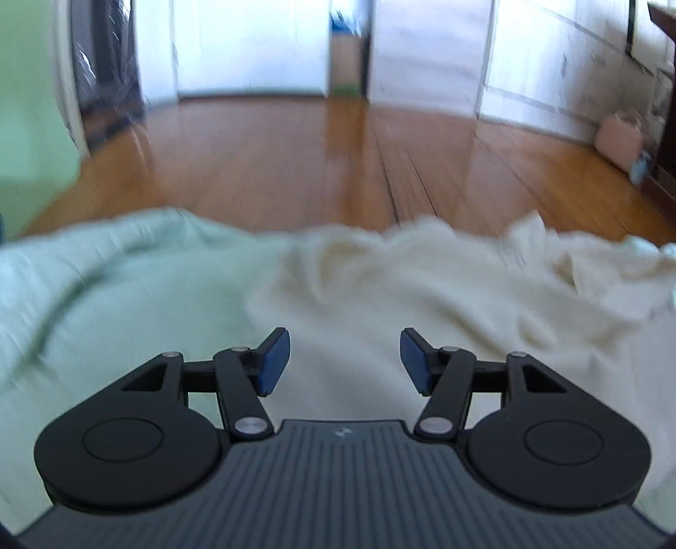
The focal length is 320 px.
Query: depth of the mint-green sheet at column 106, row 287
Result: approximately 279 millimeters
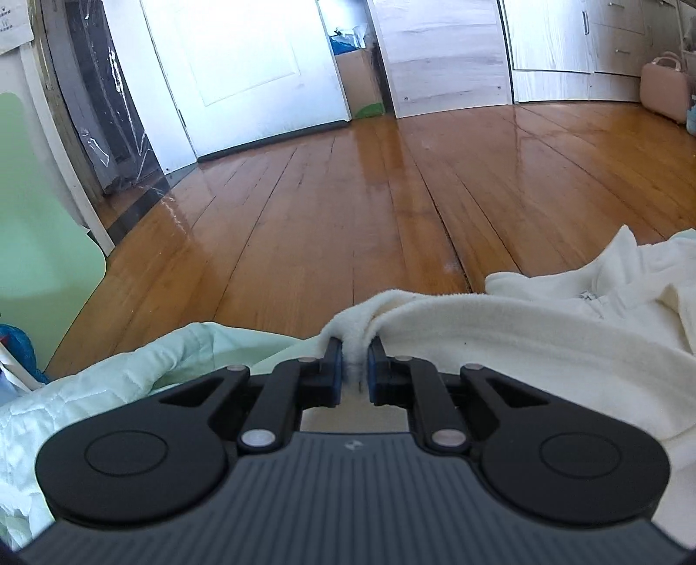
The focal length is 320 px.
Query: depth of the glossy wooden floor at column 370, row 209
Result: approximately 537 millimeters
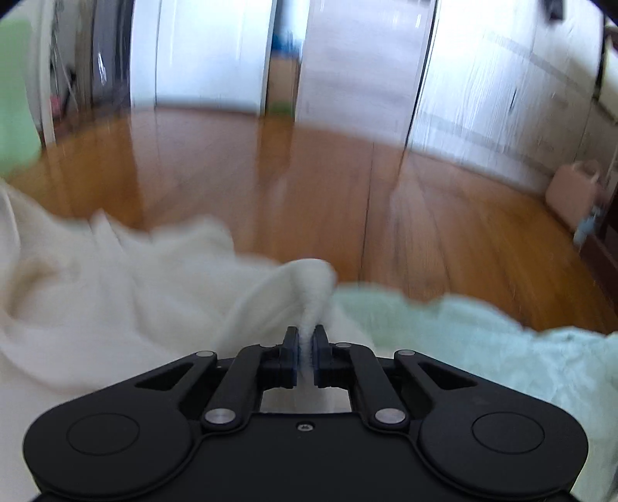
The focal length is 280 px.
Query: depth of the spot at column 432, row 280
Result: approximately 425 millimeters
